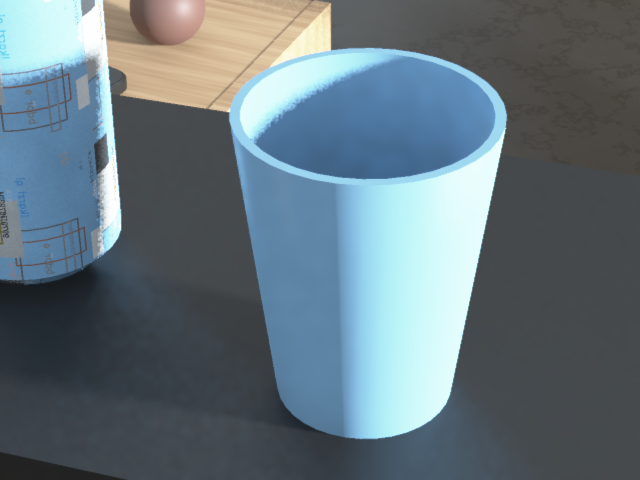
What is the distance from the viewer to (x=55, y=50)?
0.496 meters

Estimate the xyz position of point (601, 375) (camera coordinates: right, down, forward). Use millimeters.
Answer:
(86, 41, 503)

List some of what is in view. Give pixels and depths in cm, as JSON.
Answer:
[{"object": "cup", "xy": [366, 243], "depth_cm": 43.0}]

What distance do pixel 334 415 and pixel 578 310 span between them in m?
0.101

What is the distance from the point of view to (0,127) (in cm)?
50.3

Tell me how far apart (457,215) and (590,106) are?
3.020 m

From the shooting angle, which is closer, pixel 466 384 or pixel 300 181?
pixel 300 181

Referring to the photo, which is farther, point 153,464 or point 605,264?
point 605,264

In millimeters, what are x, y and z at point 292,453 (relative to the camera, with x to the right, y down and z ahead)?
(-8, 62, 474)

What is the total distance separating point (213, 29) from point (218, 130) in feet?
0.879

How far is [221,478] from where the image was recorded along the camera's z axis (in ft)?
1.525

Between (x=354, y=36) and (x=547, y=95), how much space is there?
0.484 m

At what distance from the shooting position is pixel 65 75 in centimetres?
50.2

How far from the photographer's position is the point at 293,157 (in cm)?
48.3

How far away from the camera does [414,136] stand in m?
0.485

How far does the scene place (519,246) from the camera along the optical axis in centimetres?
56.1

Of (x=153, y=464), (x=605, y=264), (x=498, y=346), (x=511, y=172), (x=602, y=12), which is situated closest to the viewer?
(x=153, y=464)

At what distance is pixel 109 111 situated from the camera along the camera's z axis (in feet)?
1.747
